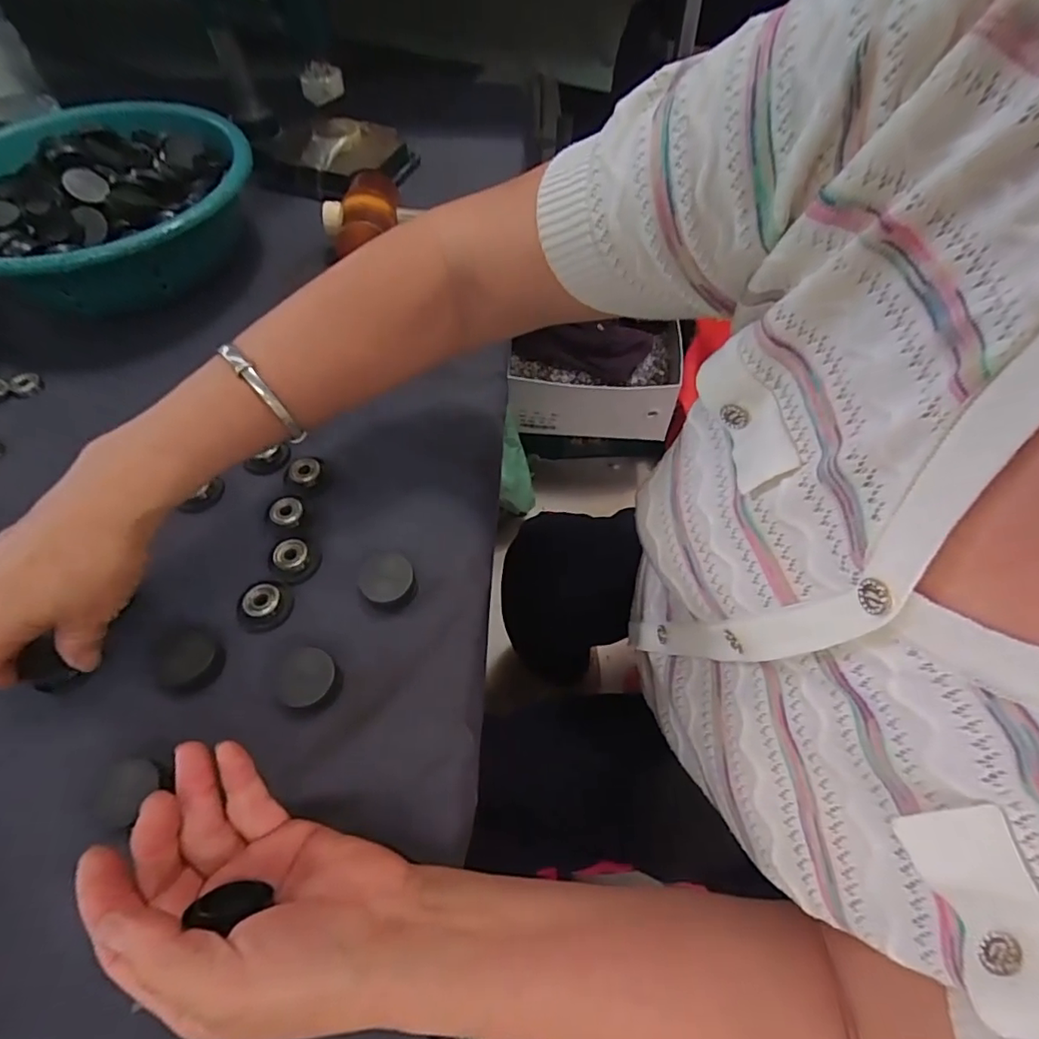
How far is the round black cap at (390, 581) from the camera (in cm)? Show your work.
Edge pixels: (357, 581), (416, 581)
Physical size ≈ 3.7 cm
Apparent size = 416 - 357 = 59 px
Focal length ≈ 560 px
Distance from the camera = focal length · physical size / apparent size = 560 · 3.7 / 59 = 35.1 cm
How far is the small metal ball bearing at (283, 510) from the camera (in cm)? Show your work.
Edge pixels: (267, 512), (304, 512)
Physical size ≈ 2.5 cm
Apparent size = 304 - 267 = 37 px
Distance from the camera = focal length · physical size / apparent size = 560 · 2.5 / 37 = 37.8 cm
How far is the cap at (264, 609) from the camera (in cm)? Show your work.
Edge pixels: (237, 605), (292, 605)
Physical size ≈ 3.4 cm
Apparent size = 292 - 237 = 55 px
Distance from the camera = focal length · physical size / apparent size = 560 · 3.4 / 55 = 34.6 cm
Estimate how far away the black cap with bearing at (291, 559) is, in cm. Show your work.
Edge pixels: (269, 559), (320, 559)
Physical size ≈ 3.3 cm
Apparent size = 320 - 269 = 51 px
Distance from the camera = focal length · physical size / apparent size = 560 · 3.3 / 51 = 36.2 cm
